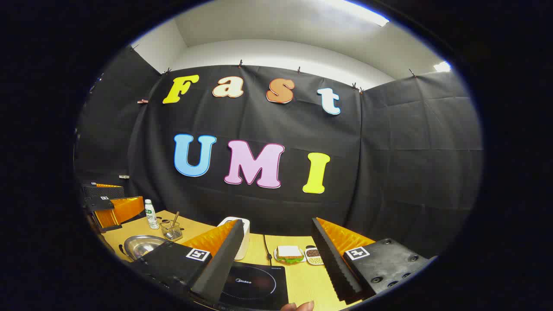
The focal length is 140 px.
The small dish near 314,255 is at a depth of four hundred ninety-seven millimetres.
Of the two, the spot at pixel 309,103 and the sandwich plate near 289,254, the farther is the spot at pixel 309,103.
The spot at pixel 203,163 has a depth from the camera of eight hundred eighty-three millimetres.
Between the spot at pixel 335,101 and the spot at pixel 392,121, the greater distance from the camera belongs to the spot at pixel 335,101.
The distance between the lens and the spot at pixel 297,71 is one thousand ninety-four millimetres.
Between the small dish near 314,255 and the sandwich plate near 289,254, the distance is one hundred thirty millimetres.
